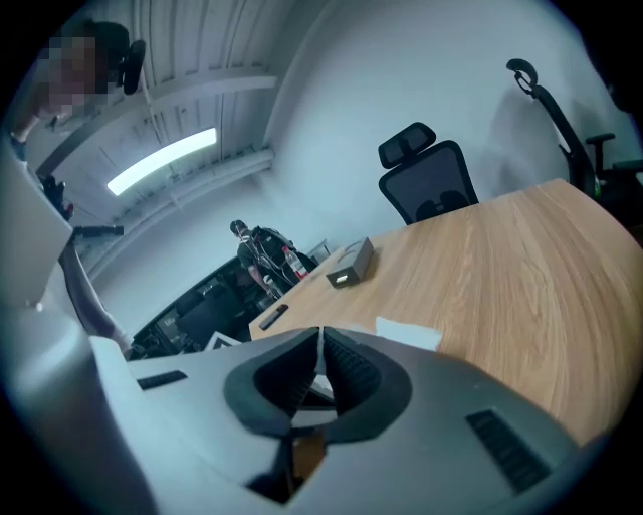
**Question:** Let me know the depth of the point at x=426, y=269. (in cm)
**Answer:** Close to 33 cm.

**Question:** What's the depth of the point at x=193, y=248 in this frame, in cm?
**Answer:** Approximately 217 cm.

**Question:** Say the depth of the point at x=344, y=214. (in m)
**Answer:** The depth is 1.88 m.

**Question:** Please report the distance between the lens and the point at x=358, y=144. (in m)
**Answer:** Around 1.23 m.

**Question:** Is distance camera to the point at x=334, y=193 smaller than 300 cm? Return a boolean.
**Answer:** True

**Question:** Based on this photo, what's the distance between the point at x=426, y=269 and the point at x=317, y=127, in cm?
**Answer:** Estimated: 182 cm.

